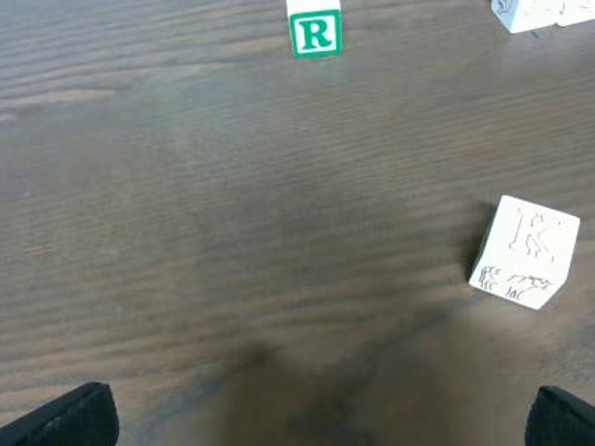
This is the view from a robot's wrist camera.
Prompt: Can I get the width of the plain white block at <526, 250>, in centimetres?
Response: Approximately 3.2 cm.

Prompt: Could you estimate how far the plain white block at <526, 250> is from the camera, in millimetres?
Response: Maybe 169 mm.

